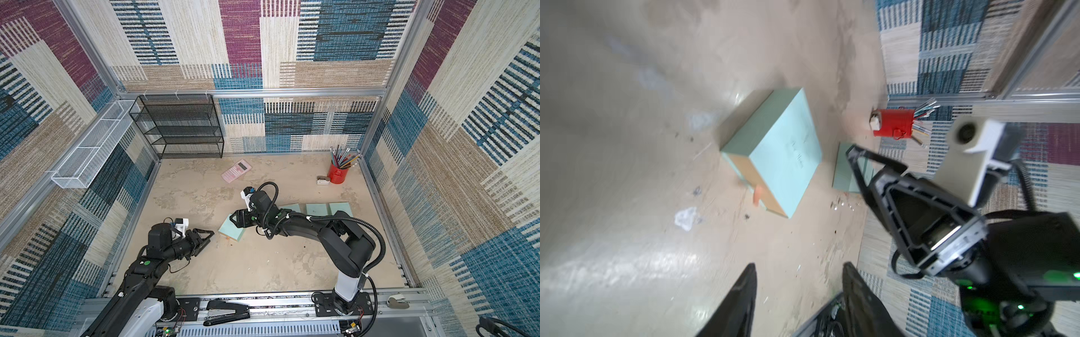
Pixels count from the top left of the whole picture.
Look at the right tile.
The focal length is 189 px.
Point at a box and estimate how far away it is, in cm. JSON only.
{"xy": [785, 151], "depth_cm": 17.2}
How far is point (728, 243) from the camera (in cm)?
17.1
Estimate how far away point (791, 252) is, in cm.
27.2
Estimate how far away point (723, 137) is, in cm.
15.1
